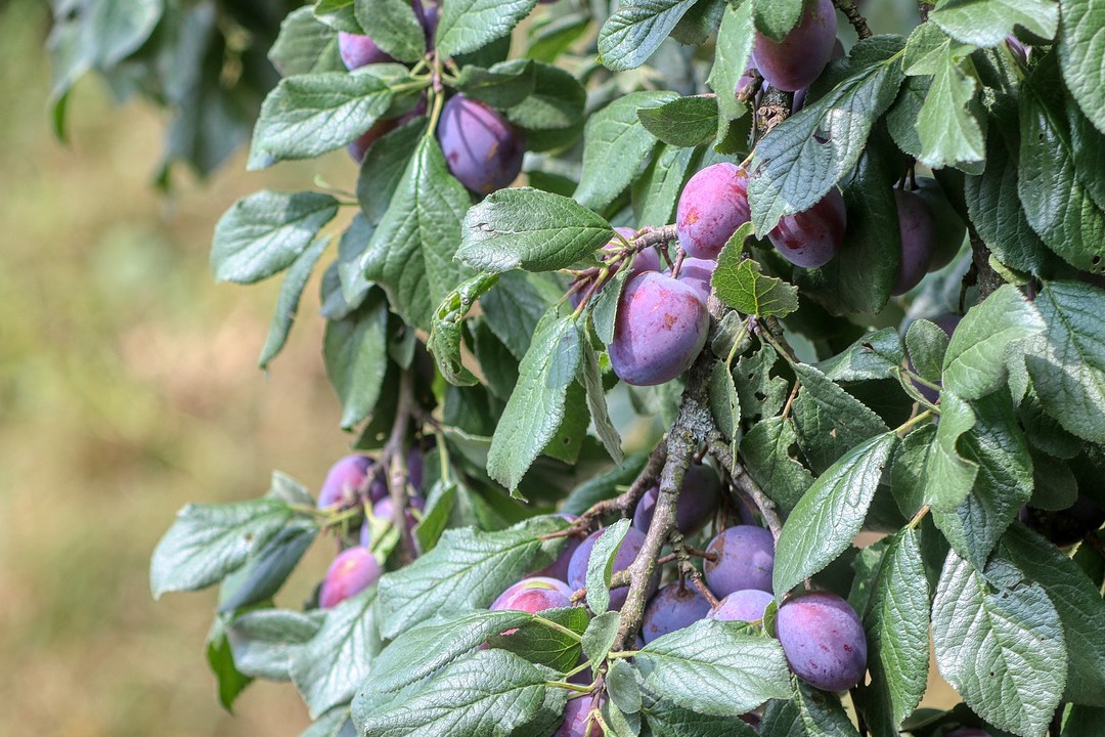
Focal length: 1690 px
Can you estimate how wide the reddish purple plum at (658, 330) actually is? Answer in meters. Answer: around 0.032 metres
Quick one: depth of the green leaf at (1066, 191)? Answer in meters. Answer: around 0.568 metres
